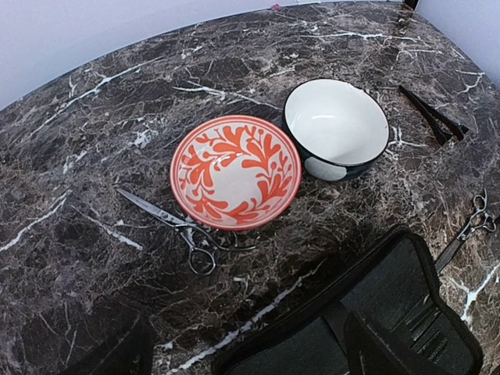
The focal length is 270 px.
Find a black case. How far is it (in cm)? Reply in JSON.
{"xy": [384, 308], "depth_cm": 20.6}
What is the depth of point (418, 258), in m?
0.216
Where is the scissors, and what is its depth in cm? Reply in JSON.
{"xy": [184, 228], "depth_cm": 26.9}
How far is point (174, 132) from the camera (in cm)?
32.3
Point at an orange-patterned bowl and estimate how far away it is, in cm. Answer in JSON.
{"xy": [237, 173], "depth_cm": 27.8}
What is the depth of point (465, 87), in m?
0.364
